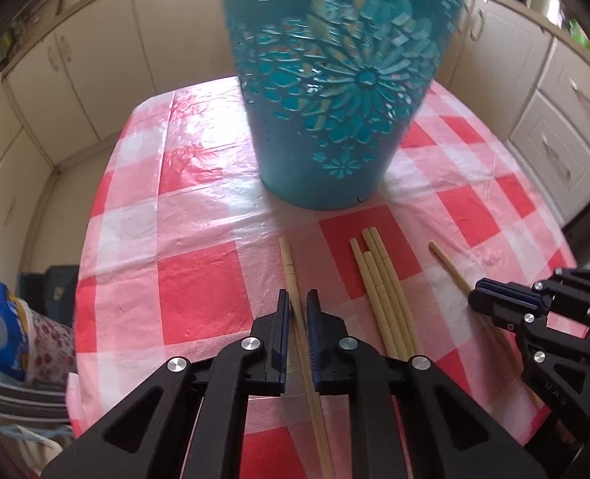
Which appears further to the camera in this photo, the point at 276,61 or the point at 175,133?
the point at 175,133

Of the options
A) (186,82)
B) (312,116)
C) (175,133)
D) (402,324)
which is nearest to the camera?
(312,116)

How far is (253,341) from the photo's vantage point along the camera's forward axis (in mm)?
81

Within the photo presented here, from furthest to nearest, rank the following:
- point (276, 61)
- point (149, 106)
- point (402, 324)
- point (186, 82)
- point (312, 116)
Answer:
1. point (186, 82)
2. point (149, 106)
3. point (402, 324)
4. point (312, 116)
5. point (276, 61)

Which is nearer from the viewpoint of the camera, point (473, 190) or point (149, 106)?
point (473, 190)

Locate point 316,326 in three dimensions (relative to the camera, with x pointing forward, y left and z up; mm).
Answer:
(90, -8, -35)

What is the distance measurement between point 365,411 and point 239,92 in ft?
1.016

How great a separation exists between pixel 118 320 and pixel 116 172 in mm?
146

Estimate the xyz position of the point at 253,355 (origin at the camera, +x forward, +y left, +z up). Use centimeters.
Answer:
(7.5, 1.4, -4.0)

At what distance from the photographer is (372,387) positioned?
2.24 inches

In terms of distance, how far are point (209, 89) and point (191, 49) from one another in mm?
703

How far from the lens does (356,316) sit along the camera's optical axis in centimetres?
12.7

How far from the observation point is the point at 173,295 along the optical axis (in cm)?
12.7

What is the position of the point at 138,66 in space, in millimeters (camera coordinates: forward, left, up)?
(587, 612, 675)

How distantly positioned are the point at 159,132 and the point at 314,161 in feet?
0.623

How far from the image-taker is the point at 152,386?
2.10 inches

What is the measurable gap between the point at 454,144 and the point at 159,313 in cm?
32.1

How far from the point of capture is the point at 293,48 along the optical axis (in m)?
0.066

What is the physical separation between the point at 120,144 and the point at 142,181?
9.1cm

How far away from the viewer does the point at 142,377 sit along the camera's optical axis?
99mm

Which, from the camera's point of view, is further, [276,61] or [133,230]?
[133,230]

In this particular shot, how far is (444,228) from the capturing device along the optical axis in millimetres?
158

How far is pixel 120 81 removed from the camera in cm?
60.1
